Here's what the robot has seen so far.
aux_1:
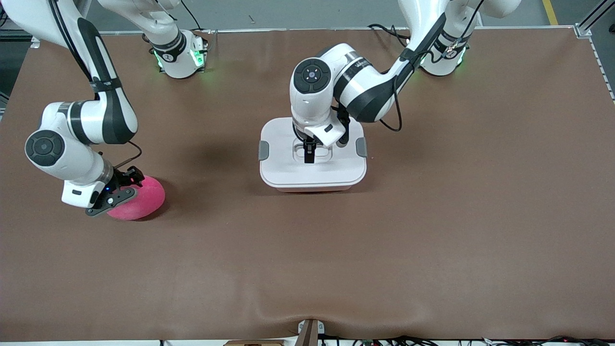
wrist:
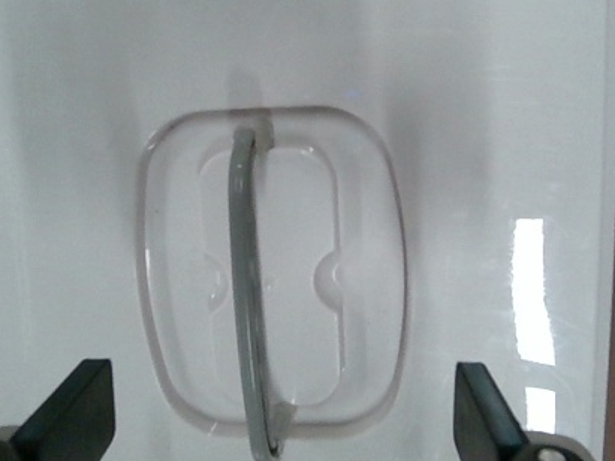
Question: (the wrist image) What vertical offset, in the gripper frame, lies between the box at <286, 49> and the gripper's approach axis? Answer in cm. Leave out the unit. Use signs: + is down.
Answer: -10.0

